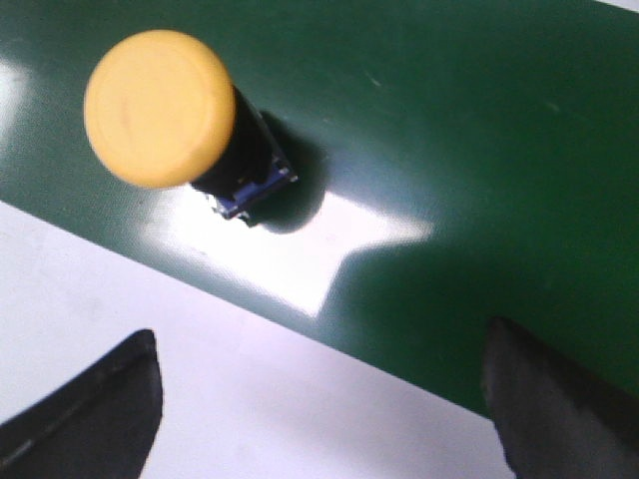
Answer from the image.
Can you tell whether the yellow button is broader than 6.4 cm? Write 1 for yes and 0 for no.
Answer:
0
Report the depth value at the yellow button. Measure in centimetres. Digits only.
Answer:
10.6
